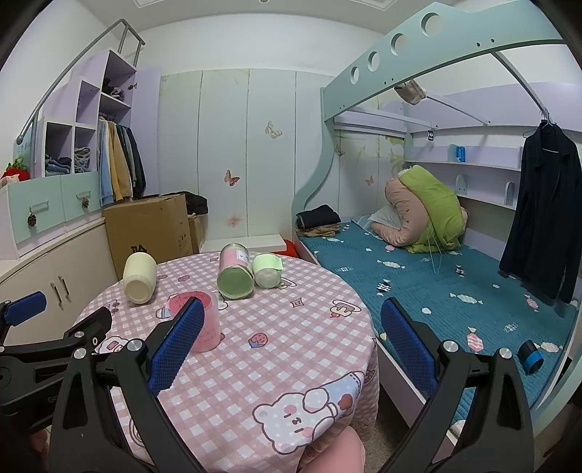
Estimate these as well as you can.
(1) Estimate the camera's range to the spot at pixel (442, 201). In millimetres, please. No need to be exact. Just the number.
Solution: 1236
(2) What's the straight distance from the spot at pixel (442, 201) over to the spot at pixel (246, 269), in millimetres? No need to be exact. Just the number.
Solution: 1405
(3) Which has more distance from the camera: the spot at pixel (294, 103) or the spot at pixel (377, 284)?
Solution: spot at pixel (294, 103)
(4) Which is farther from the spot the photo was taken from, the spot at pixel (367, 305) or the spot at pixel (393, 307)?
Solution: spot at pixel (367, 305)
